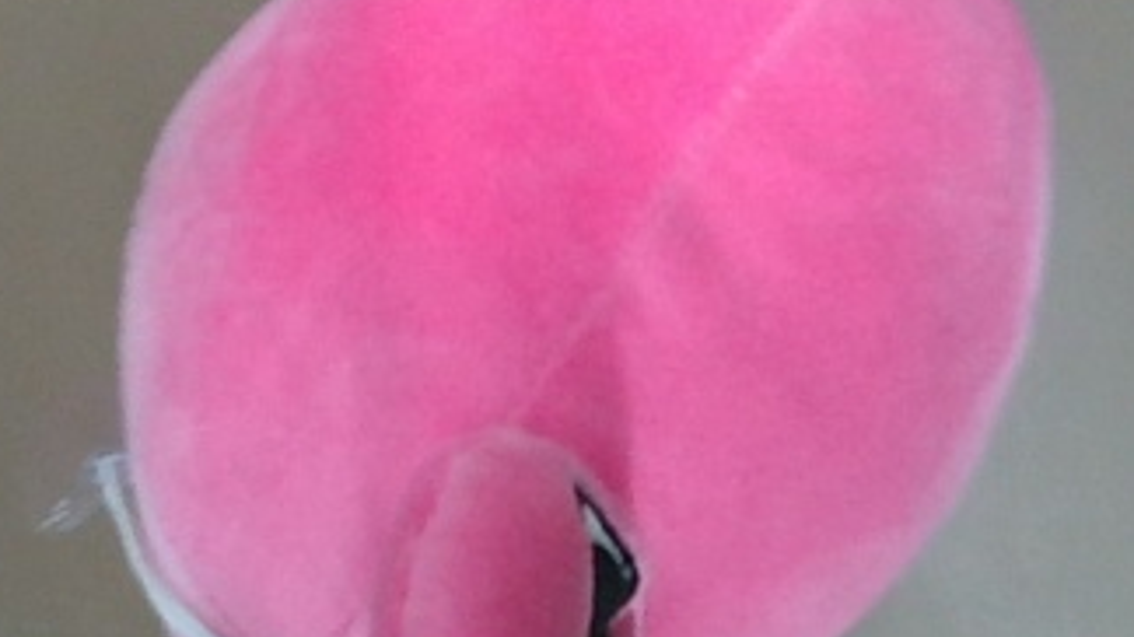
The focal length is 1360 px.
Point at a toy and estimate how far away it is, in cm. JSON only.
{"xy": [575, 302], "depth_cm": 17.6}
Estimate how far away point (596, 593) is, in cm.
16.6
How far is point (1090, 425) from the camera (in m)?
0.45
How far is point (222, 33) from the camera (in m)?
0.44
